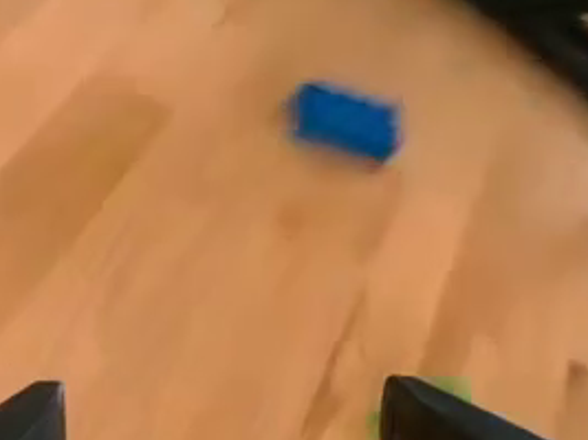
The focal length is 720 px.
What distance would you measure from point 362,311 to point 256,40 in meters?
0.186

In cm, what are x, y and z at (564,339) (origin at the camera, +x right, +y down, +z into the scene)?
(16.3, 7.5, 47.0)

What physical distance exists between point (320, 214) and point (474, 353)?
11.8 cm

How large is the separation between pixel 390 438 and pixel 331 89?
0.354 metres

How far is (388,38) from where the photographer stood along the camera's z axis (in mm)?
536

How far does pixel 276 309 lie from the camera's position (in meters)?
0.367

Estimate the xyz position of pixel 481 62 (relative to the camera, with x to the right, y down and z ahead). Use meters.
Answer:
(0.135, -0.115, 0.577)

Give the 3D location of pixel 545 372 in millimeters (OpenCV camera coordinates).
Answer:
(145, 92, 446)

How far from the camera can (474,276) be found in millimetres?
457

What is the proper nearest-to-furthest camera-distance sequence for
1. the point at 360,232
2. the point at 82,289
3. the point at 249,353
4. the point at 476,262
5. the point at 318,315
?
the point at 82,289
the point at 249,353
the point at 318,315
the point at 360,232
the point at 476,262

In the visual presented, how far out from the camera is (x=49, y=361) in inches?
11.34

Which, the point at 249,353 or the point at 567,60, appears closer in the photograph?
the point at 249,353

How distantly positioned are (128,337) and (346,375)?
4.64 inches

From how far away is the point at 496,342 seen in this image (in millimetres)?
437

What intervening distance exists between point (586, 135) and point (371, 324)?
0.980ft

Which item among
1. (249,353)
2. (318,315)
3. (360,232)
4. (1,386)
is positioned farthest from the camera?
(360,232)

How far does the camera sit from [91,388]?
0.291 meters

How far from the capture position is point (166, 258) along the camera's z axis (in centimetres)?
34.7

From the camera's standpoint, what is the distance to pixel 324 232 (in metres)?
0.411

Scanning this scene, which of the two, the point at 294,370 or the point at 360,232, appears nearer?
the point at 294,370

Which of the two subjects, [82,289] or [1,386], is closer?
[1,386]

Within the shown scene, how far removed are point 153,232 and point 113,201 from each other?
2.5 centimetres

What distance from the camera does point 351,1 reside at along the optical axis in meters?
0.534
